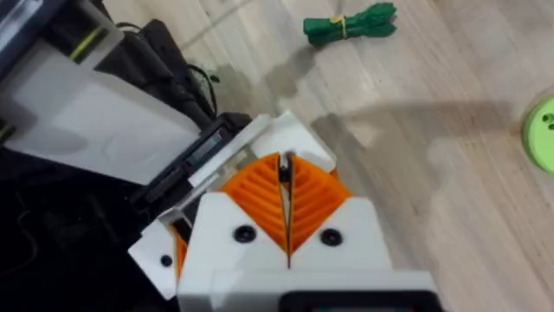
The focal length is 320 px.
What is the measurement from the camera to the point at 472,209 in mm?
349

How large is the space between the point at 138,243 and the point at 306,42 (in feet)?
0.918

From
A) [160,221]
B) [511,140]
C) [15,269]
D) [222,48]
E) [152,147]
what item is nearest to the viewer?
[152,147]

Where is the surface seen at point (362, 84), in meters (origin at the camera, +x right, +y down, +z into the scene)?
(0.094, -0.077, 0.366)

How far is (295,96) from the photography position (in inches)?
15.42

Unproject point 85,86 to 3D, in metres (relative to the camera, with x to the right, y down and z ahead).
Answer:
(-0.094, -0.032, 0.153)

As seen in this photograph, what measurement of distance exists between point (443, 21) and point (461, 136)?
12.4 centimetres

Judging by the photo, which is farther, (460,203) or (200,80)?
(200,80)

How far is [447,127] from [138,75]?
1.018 ft

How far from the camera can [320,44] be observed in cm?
37.4

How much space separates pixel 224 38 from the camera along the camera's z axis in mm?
409

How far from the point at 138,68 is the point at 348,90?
0.230 m

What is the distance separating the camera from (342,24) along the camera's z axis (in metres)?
0.343

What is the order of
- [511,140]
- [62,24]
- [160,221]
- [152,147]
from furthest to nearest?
[511,140], [160,221], [152,147], [62,24]

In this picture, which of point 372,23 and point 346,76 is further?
point 346,76

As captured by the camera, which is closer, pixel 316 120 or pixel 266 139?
pixel 266 139

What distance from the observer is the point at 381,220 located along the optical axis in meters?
0.380

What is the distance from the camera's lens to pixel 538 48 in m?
0.313

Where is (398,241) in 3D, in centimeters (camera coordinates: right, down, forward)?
(14.1, 10.7, 37.7)

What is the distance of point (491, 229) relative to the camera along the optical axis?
0.346 metres

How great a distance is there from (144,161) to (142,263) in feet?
0.311

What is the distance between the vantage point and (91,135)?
0.566 feet

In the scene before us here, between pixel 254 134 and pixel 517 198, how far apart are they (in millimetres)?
303
